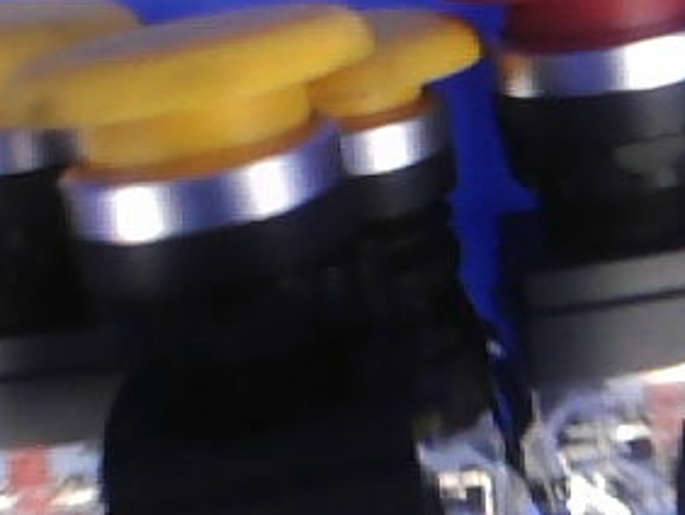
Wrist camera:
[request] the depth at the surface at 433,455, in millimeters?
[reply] 145 millimeters
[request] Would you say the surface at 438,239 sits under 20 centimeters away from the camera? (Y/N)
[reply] Y
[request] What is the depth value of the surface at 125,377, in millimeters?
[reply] 138 millimeters
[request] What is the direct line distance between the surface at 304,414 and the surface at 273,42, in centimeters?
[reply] 3.7 centimeters
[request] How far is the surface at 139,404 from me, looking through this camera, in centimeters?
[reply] 12.3 centimeters
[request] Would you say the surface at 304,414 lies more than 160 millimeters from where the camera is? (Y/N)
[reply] N
